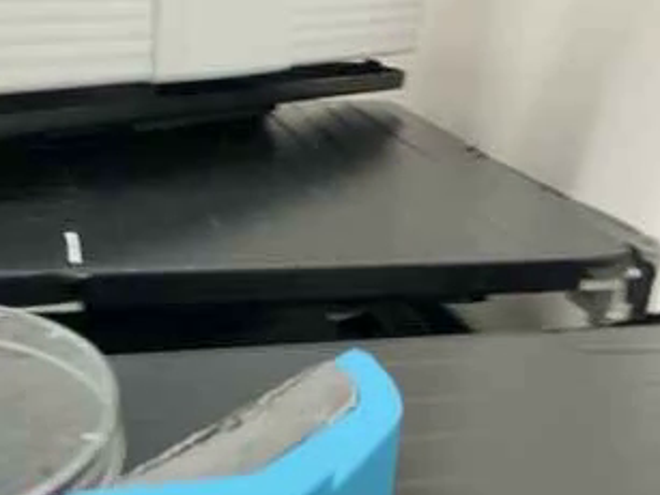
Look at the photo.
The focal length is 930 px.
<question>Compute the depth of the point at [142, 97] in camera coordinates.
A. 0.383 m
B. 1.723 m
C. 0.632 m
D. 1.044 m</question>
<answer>A.</answer>
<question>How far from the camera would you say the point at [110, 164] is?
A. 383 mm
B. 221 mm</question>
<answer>A.</answer>
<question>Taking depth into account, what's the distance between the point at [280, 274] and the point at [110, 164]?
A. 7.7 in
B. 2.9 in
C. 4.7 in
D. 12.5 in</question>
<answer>C.</answer>
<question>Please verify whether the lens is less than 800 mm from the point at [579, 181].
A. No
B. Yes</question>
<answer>B.</answer>
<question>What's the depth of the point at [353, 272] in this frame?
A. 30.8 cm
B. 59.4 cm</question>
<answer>A.</answer>
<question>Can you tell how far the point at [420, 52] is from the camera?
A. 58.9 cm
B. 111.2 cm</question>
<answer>A.</answer>
